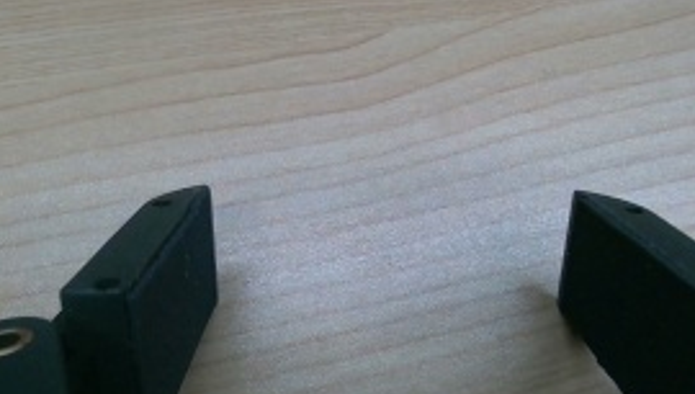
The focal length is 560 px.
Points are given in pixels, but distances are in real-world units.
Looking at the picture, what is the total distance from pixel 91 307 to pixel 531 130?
0.337ft

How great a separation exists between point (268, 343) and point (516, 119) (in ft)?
0.250

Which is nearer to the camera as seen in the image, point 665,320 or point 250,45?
point 665,320

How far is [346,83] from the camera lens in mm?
136

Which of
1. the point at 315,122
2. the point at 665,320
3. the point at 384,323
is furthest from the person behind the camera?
the point at 315,122

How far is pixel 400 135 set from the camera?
129 mm

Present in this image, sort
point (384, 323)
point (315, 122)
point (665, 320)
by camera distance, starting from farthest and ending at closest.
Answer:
point (315, 122), point (384, 323), point (665, 320)

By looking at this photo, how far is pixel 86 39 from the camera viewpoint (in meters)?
0.140

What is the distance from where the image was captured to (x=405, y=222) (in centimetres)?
11.9

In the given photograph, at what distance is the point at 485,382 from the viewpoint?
0.104 metres

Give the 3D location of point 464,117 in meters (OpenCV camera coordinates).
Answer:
(0.027, -0.019, 0.132)

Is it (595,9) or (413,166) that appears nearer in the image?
(413,166)

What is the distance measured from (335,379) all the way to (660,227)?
0.060m

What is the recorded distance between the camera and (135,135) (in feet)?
0.417

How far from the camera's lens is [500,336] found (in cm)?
10.8

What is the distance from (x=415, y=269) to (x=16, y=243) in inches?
3.24

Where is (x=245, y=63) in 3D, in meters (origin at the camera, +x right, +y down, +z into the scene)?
(-0.025, -0.033, 0.138)

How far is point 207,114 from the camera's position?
13.0 cm

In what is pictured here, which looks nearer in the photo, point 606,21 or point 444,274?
point 444,274

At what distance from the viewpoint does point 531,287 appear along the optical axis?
0.113 metres

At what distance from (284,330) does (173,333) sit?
0.034m

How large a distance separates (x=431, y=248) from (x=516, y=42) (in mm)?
63

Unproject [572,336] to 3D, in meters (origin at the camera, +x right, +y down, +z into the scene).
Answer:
(0.043, 0.027, 0.108)
